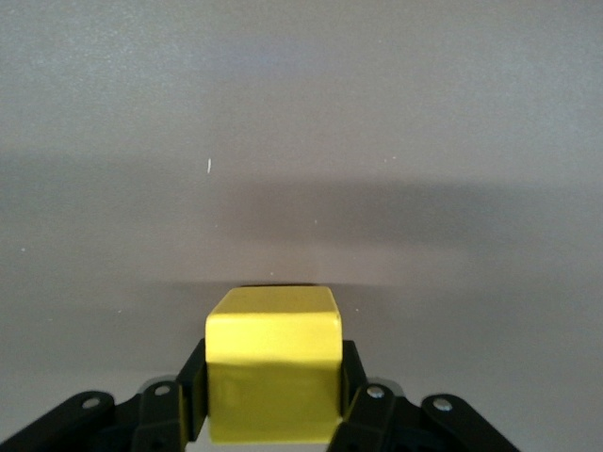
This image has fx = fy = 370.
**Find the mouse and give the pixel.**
no mouse in this image

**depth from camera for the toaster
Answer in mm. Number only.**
not in this picture

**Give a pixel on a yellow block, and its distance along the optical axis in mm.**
(273, 376), 131 millimeters

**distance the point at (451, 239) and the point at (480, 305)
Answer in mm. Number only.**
41

